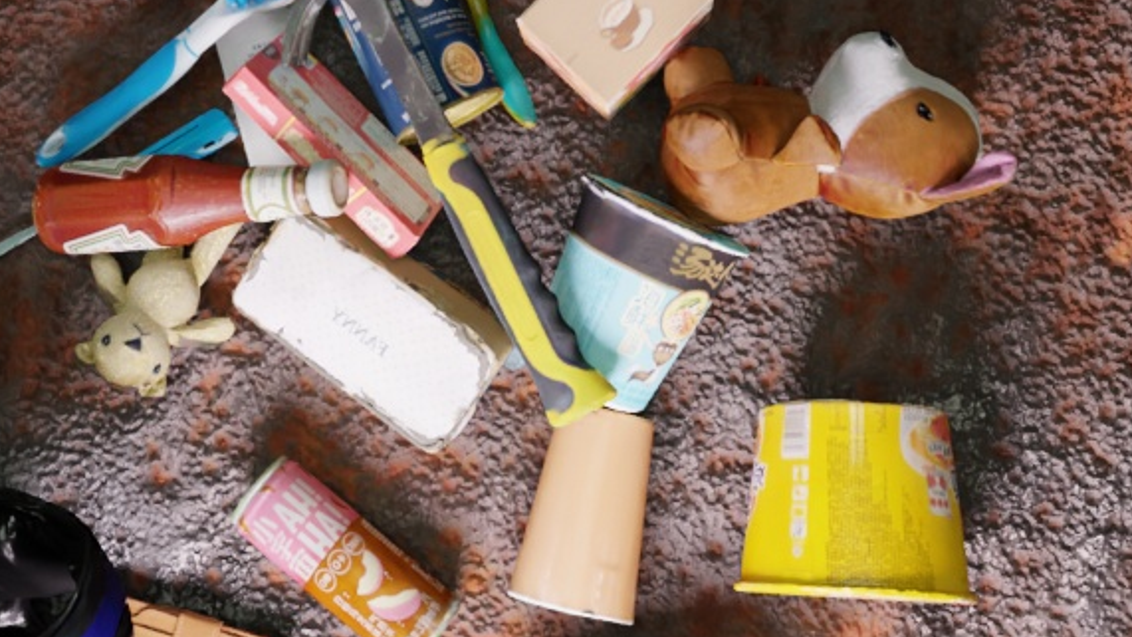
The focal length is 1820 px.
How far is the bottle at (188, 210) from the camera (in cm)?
113.3
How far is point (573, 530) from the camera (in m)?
1.078
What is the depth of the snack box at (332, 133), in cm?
114.8
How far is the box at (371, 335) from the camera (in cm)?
114.8
